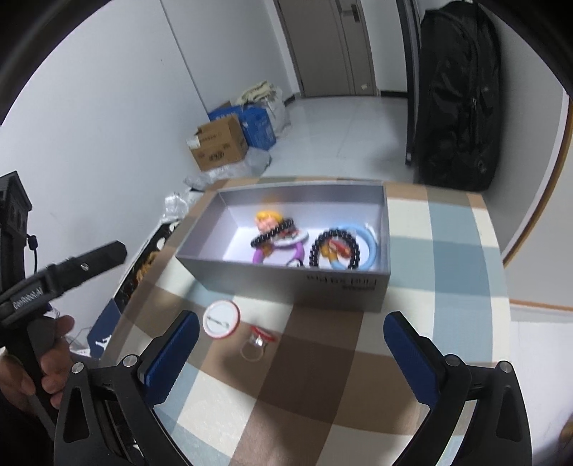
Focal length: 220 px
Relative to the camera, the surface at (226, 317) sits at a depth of 8.0 inches.
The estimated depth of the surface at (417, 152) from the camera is 17.8 inches.
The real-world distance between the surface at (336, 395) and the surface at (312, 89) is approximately 104.9 inches.
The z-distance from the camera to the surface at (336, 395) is 5.5 inches.
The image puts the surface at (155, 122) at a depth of 32.1 inches.
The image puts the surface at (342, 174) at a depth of 40.0 inches.
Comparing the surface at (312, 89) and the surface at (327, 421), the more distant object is the surface at (312, 89).
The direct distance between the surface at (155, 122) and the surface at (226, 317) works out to 44.3 inches.
